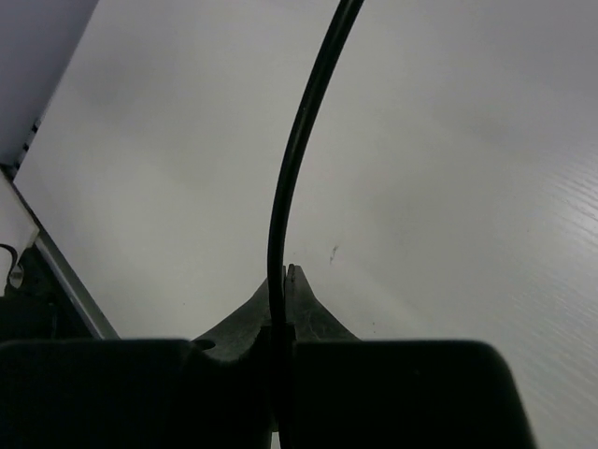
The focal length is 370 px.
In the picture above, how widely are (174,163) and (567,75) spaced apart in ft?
0.959

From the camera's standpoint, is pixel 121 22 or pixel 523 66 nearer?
pixel 523 66

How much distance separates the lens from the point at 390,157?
9.27 inches

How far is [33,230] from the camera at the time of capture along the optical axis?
0.427m

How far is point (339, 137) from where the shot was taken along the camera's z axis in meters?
0.255

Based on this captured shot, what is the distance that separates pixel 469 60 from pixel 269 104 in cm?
14.4

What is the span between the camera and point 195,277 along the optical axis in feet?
0.989

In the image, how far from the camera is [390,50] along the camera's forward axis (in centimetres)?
24.6

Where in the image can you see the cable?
(299, 140)

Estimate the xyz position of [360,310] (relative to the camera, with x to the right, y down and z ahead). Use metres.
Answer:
(0.037, 0.052, 0.231)

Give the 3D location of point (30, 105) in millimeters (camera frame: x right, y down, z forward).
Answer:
(-377, -170, 509)

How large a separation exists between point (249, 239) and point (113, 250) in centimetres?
16.4

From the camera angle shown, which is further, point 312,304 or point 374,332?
point 374,332

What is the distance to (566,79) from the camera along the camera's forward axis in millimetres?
194

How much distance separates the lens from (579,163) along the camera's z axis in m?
0.186

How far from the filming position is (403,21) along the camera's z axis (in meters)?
0.244

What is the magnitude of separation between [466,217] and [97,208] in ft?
1.148

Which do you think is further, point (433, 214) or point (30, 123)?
point (30, 123)
